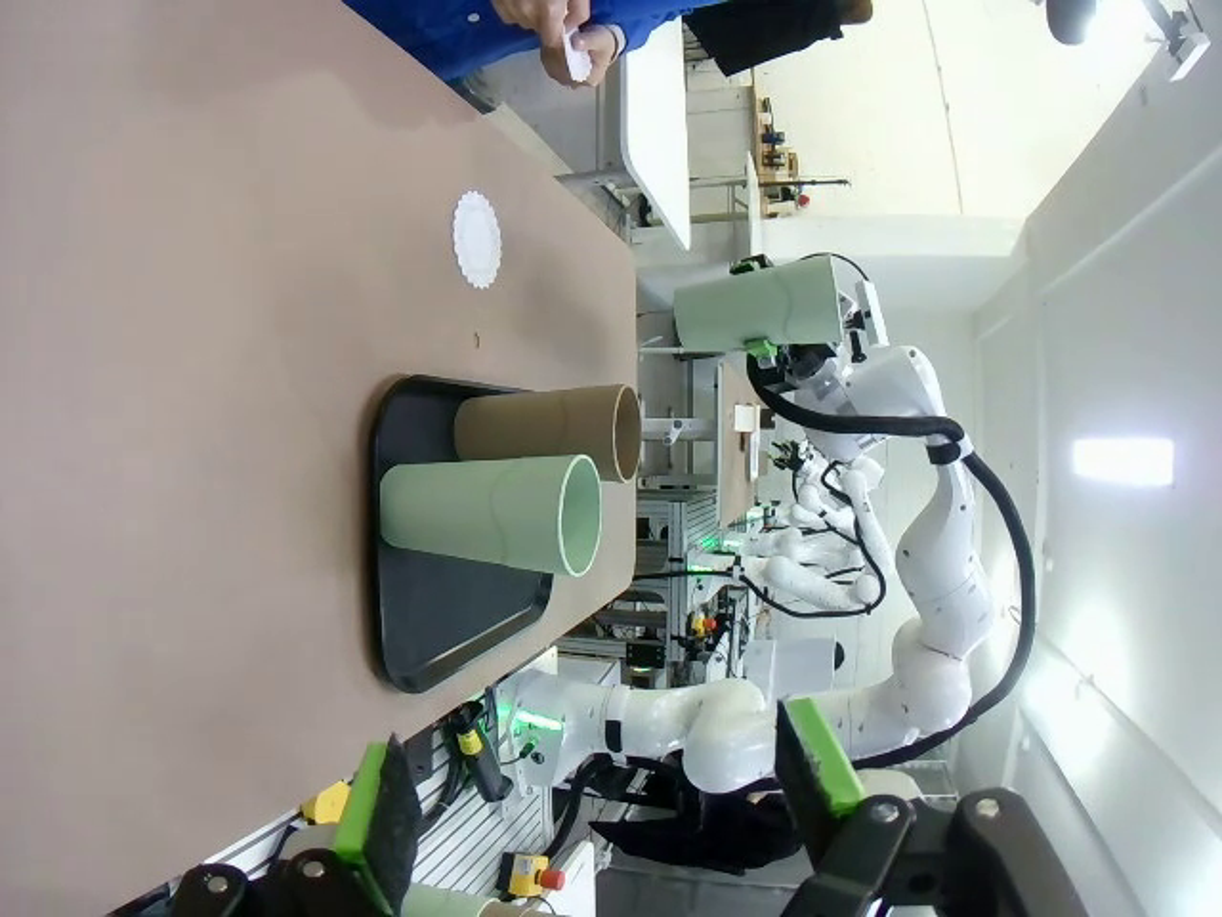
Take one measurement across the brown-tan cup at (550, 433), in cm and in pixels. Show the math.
Actual span ≈ 16.3 cm
Opposite edges: (455, 433), (640, 433)
Span in the image = 640 - 455 = 185 px
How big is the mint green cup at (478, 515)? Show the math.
Actual span ≈ 16.2 cm
Opposite edges: (380, 515), (600, 515)
Span in the image = 600 - 380 = 220 px
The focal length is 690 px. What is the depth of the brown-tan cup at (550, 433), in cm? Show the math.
Distance = focal length * actual span / span in the image = 690 * 16.3 / 185 = 60.8 cm
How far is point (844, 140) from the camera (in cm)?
377.1
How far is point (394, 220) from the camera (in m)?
0.491
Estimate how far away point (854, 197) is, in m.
3.819
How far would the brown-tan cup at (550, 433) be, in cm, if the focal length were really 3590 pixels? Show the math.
Distance = focal length * actual span / span in the image = 3590 * 16.3 / 185 = 316.3 cm
